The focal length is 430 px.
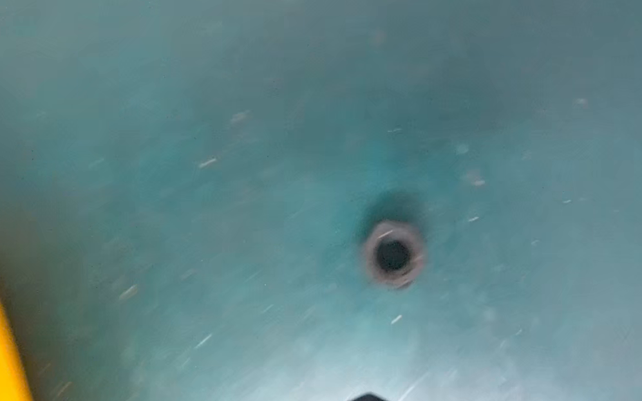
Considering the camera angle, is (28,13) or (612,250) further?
(28,13)

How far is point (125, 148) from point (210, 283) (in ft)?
0.207

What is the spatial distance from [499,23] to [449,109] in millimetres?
38

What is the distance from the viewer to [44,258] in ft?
0.623

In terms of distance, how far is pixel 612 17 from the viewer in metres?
0.168

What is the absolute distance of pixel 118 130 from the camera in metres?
0.187

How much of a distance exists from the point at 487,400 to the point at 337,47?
14.9cm

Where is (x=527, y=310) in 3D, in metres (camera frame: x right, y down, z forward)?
(0.085, 0.042, 0.172)

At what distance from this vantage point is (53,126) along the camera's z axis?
189 mm

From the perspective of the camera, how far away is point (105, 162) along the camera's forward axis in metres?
0.187

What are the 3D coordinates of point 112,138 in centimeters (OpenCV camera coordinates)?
(-8.5, -2.4, 18.7)

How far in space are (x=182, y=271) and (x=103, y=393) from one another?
59mm

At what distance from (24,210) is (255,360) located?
0.370 ft

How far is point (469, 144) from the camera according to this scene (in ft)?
0.570

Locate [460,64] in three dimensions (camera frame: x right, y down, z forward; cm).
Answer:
(5.7, -5.1, 17.4)

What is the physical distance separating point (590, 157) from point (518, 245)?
0.044m

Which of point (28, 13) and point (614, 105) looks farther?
point (28, 13)

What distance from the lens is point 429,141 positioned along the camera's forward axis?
0.175 meters

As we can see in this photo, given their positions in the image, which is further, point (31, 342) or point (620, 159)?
point (31, 342)

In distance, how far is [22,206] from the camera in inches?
7.50

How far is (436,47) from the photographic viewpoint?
17.4 centimetres
